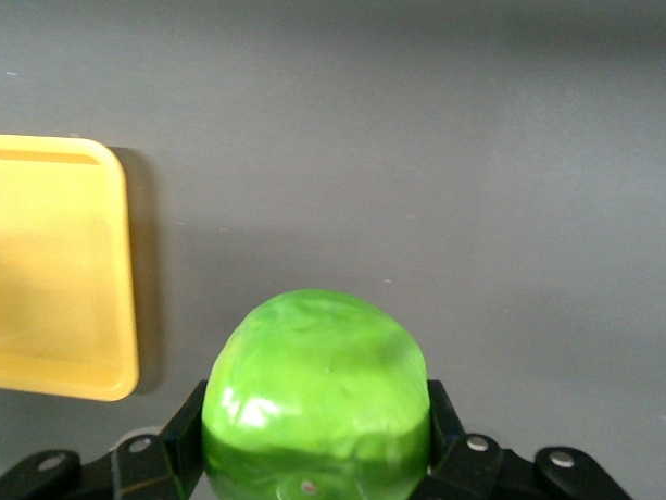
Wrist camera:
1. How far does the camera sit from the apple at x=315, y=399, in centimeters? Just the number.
11.2
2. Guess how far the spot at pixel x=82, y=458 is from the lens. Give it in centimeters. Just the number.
49.4
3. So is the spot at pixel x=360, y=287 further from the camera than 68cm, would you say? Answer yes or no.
No
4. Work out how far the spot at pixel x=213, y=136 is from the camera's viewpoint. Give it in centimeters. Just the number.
39.2
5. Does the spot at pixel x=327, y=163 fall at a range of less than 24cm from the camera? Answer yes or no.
No
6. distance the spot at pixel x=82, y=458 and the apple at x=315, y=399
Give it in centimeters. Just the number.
52.2
